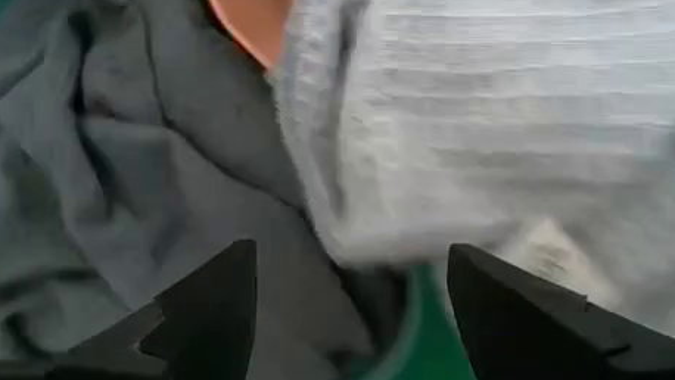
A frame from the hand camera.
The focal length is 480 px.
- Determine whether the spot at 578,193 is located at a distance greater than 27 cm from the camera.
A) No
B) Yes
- A)
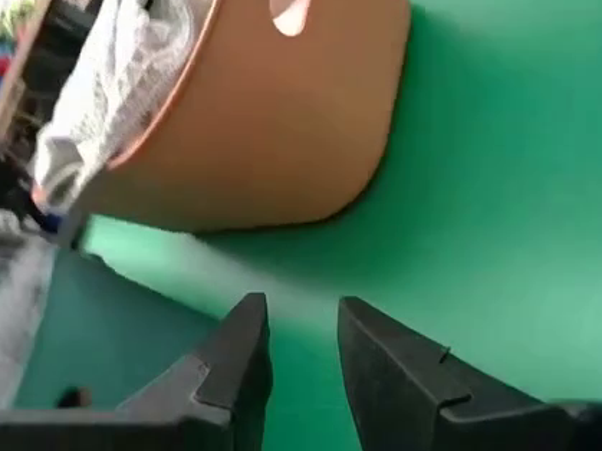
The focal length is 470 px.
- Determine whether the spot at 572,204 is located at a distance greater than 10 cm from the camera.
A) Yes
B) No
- A)
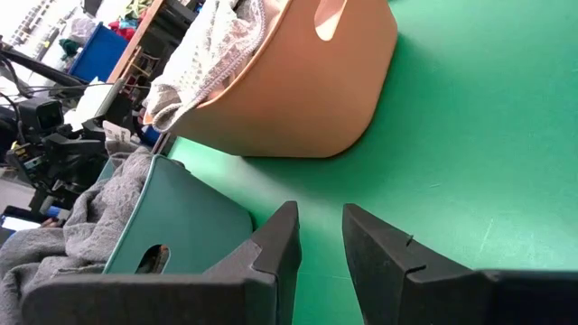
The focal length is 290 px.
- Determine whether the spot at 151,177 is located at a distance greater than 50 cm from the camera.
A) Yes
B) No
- B)
